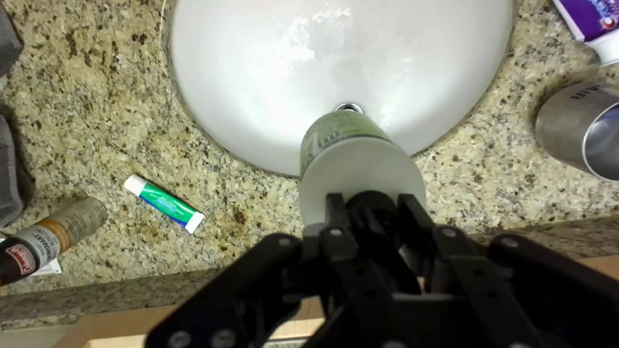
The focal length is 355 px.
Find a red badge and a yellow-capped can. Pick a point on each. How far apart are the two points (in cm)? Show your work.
Red badge: at (22, 258), depth ≈ 42.1 cm
Yellow-capped can: at (60, 234), depth ≈ 46.8 cm
Offset in the image plane ≈ 2.5 cm
Depth offset = 46.8 − 42.1 = 4.7 cm
Straight-line distance = √(offset in the image plane² + depth offset²) = √(2.5² + 4.7²) = 5.3 cm
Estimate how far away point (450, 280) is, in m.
0.103
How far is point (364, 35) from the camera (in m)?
0.418
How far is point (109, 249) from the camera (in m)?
0.571
